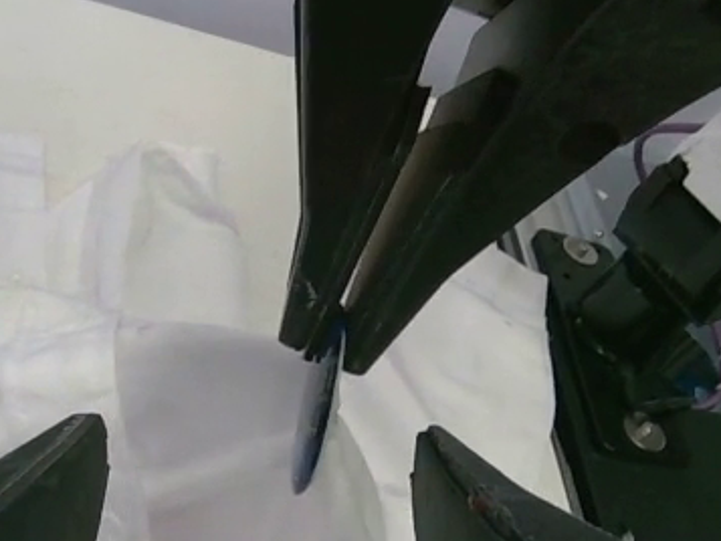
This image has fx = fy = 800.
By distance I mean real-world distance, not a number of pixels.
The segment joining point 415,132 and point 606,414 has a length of 423 millimeters.
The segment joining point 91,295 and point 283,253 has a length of 129 millimeters.
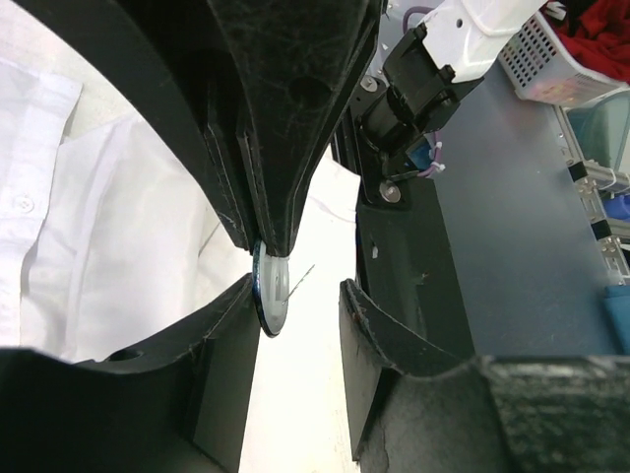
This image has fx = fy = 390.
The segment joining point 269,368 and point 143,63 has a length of 284 millimeters.
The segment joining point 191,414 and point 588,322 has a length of 658 millimeters.
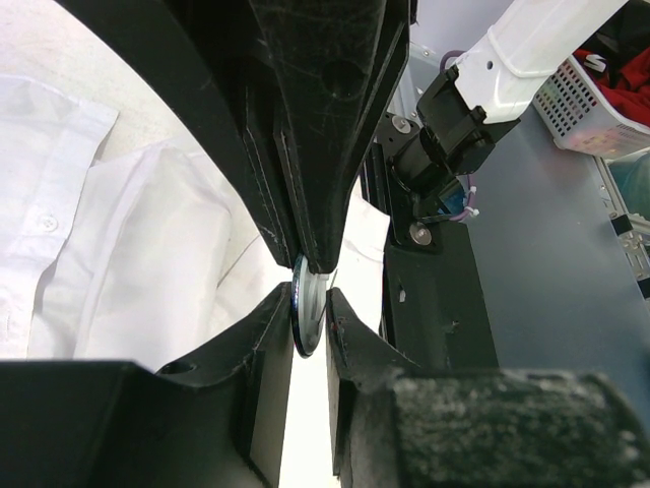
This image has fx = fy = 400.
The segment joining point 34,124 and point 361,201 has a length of 299 millimeters.
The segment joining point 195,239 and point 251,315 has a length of 217 millimeters.
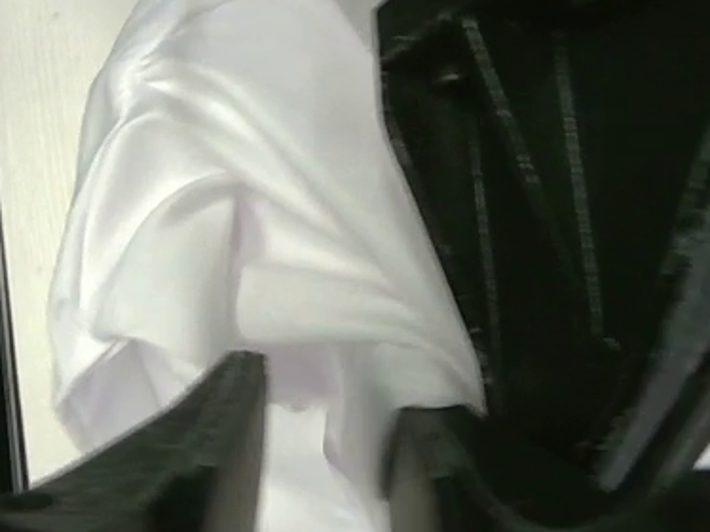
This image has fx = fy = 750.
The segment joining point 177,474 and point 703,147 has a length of 64 millimeters.
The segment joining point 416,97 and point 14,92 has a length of 312 millimeters.
